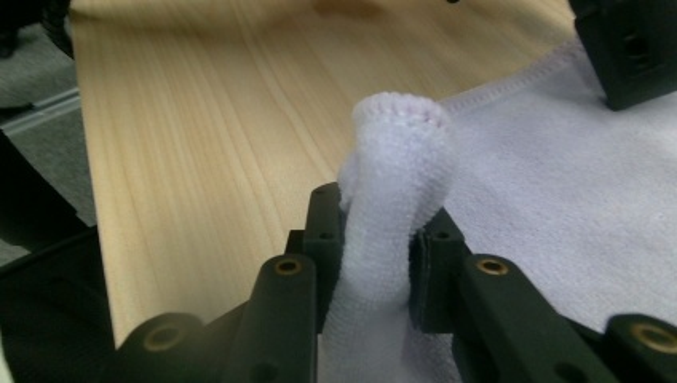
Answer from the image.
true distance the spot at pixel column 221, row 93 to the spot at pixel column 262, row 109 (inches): 1
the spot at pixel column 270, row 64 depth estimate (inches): 7
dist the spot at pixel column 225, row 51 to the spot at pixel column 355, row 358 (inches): 6
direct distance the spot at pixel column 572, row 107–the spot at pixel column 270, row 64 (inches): 5
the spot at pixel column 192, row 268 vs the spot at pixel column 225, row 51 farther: spot at pixel column 225, row 51
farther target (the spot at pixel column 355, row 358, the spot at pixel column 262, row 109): spot at pixel column 262, row 109
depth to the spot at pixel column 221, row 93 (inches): 6
